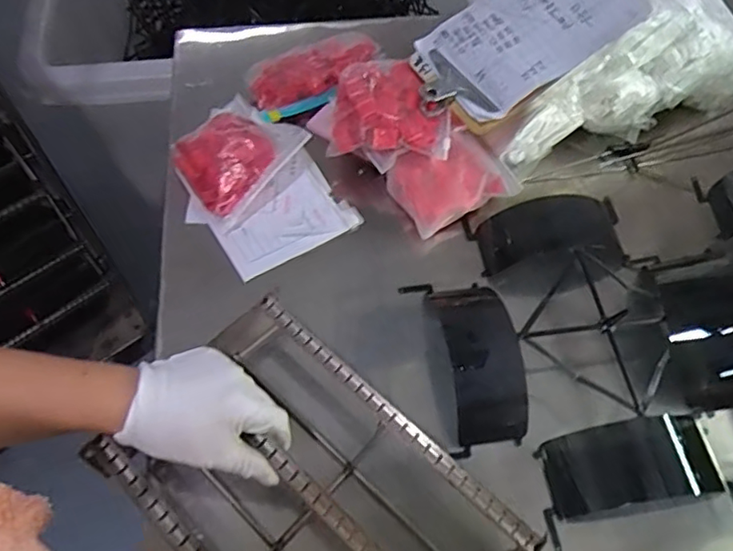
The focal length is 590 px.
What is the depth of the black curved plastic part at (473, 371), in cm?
57.0
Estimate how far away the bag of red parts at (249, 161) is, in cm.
65.9
